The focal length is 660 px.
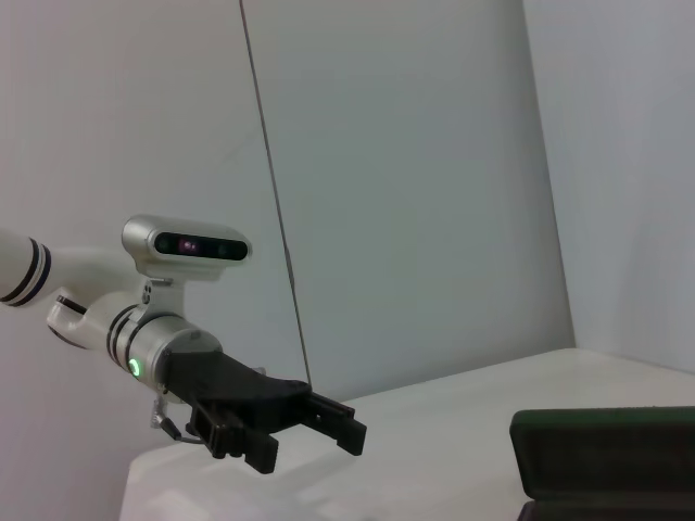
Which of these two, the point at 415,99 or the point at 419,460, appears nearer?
the point at 419,460

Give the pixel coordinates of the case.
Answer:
[608, 445]

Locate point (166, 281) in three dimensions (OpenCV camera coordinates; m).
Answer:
(-0.151, 0.016, 0.528)

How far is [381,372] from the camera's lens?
34.59 inches

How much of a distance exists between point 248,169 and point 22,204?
0.248m

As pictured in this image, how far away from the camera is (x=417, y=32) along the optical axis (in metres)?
0.830

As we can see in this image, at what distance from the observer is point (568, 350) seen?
36.80 inches

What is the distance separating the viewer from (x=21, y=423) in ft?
2.488

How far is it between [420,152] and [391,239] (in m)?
0.119

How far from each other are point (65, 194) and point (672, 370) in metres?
0.714

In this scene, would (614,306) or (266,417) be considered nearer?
(266,417)

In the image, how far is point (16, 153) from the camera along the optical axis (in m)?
0.711

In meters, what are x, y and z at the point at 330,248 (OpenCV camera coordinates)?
(-0.031, -0.018, 0.831)

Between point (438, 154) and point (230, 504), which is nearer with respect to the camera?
point (230, 504)

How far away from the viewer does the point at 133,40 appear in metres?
0.728

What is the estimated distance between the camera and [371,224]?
0.844 metres

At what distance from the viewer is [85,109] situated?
2.380 ft

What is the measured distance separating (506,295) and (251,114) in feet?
1.396
